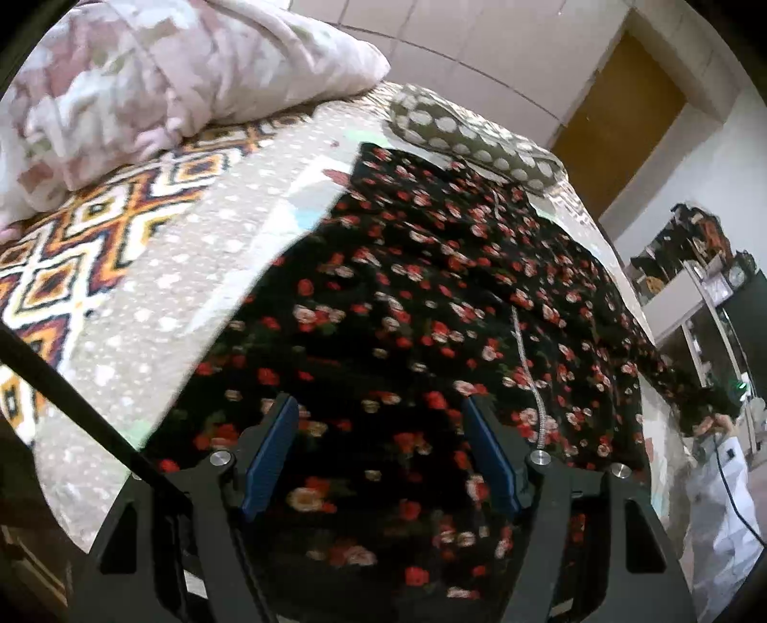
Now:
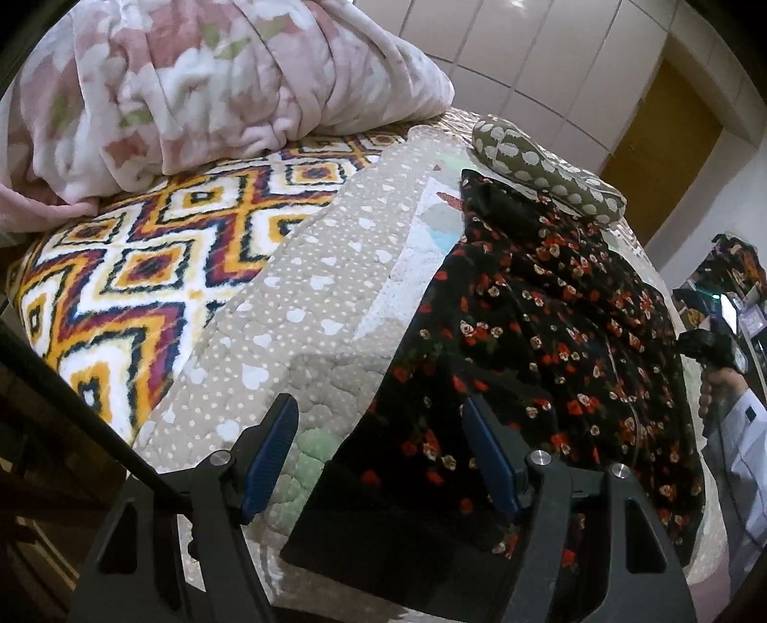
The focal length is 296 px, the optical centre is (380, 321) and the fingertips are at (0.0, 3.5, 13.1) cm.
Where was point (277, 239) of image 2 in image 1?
[146, 243]
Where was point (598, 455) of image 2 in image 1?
[463, 459]
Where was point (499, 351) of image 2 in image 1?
[338, 338]
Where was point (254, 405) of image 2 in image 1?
[101, 399]
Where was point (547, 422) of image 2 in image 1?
[398, 418]
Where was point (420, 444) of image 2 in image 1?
[211, 438]
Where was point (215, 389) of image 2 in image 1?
[79, 387]
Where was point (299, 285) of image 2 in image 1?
[149, 286]
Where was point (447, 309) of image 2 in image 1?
[275, 296]
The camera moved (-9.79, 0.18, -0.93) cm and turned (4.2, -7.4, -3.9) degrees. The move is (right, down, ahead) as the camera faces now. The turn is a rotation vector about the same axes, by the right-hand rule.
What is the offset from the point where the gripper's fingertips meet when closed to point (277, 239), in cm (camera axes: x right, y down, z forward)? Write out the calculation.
Match in image 1: (146, 243)
Lens distortion: too large to triangulate
Estimated depth ≈ 25.4 cm
Right of the camera ≈ -9.5 cm
Down from the camera ≈ -7.6 cm
Offset = (right, down, depth) - fingertips = (-9.5, -7.6, 25.4) - (0.0, 3.5, 13.1) = (-9.5, -11.1, 12.3) cm
Between the fingers? no
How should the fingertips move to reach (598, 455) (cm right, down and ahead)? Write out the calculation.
Match in image 1: (463, 459)
Lens distortion: too large to triangulate
Estimated depth ≈ 17.6 cm
Right of the camera ≈ 18.1 cm
Down from the camera ≈ 11.1 cm
Offset = (right, down, depth) - fingertips = (18.1, 11.1, 17.6) - (0.0, 3.5, 13.1) = (18.1, 7.6, 4.5) cm
Between the fingers? no
